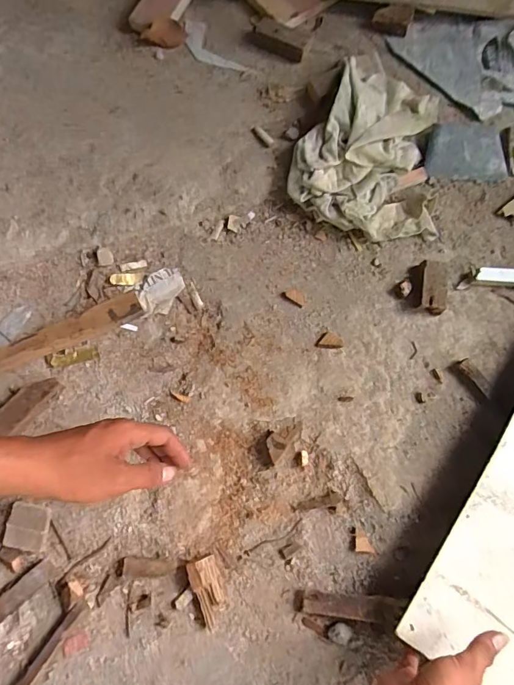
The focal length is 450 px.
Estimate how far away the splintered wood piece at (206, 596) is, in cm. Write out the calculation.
Edge pixels: (190, 561), (212, 630)
Real size ≈ 7.7 cm
Apparent size = √((212 − 190)² + (630 − 561)²) = 72 px
Distance from the camera = focal length × real size / apparent size = 450 × 7.7 / 72 = 48.1 cm
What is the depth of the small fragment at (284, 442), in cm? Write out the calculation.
Edge pixels: (300, 422), (270, 460)
Real size ≈ 5.5 cm
Apparent size = √((300 − 270)² + (460 − 422)²) = 48 px
Distance from the camera = focal length × real size / apparent size = 450 × 5.5 / 48 = 51.6 cm
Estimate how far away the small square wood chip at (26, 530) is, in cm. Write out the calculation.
Edge pixels: (32, 503), (21, 551)
Real size ≈ 5.4 cm
Apparent size = √((32 − 21)² + (551 − 503)²) = 49 px
Distance from the camera = focal length × real size / apparent size = 450 × 5.4 / 49 = 49.6 cm
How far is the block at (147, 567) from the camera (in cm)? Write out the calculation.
Edge pixels: (117, 567), (177, 567)
Real size ≈ 6.4 cm
Apparent size = 177 − 117 = 60 px
Distance from the camera = focal length × real size / apparent size = 450 × 6.4 / 60 = 48.0 cm
